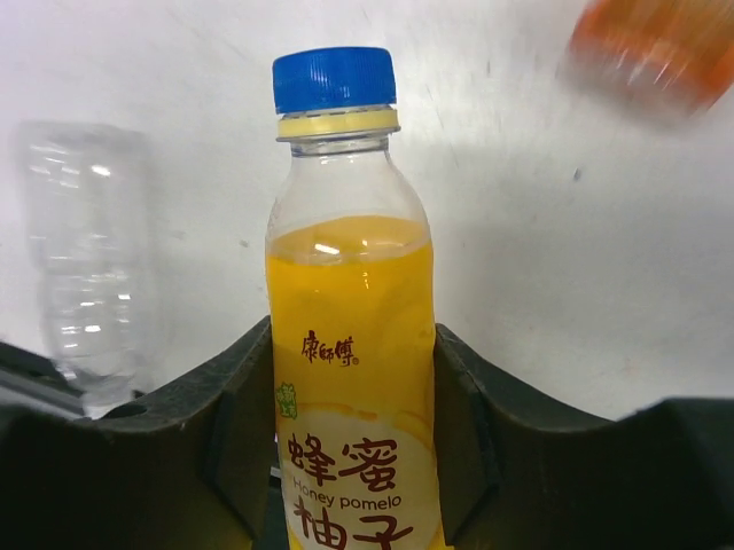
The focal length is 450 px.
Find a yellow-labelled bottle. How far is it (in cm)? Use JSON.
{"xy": [350, 251], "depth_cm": 10.6}
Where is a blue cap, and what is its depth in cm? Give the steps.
Pixel: (329, 77)
Edge pixels: (272, 83), (392, 73)
Apparent size = sqrt((392 - 272)^2 + (83 - 73)^2) = 120 px
Physical size: about 3.0 cm
Distance from the camera = focal length * physical size / apparent size = 450 * 3.0 / 120 = 11.2 cm
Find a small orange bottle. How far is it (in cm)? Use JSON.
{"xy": [663, 52], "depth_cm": 16.3}
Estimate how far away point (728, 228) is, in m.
0.220
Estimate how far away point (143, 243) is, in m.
0.333
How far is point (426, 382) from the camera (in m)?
0.121
